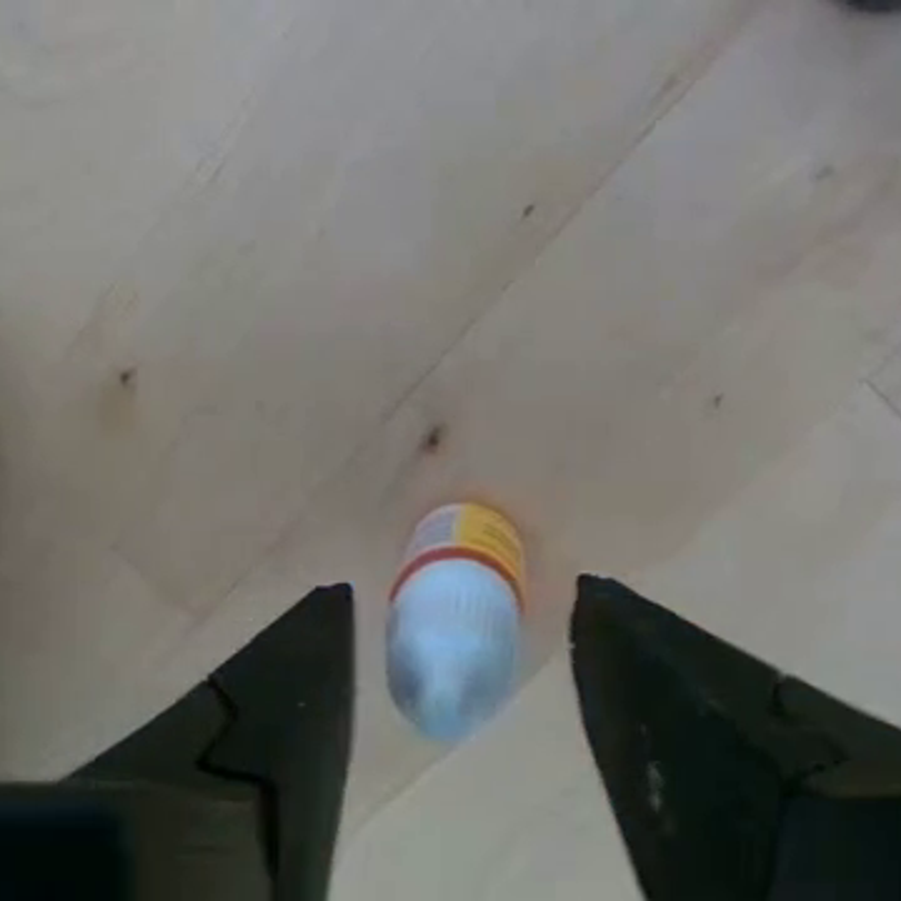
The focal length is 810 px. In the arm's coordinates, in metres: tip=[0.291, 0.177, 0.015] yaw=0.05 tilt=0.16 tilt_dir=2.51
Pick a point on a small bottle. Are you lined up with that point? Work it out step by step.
Small bottle: at (461, 576)
Spot straight below the gripper: (457, 600)
Gap right in the picture ≈ 0.000 m
Gap up in the picture ≈ 0.006 m
Picture right, in the arm's axes = (cos(yaw), sin(yaw)) = (cos(0.05), sin(0.05)) = (0.999, 0.050)
Picture up, in the arm's axes = (-sin(yaw), cos(yaw)) = (-0.050, 0.999)
Move = gap right × picture right + gap up × picture up = 0.000 × (0.999, 0.050) + 0.006 × (-0.050, 0.999) = (0.000, 0.006) m
Goal = tip + move = (0.291, 0.177) + (0.000, 0.006) = (0.291, 0.183) m
Length of the move = √(0.000² + 0.006²) = 0.006 m
Lined up (within 0.02 m)? 0.006 < 0.02, so yes
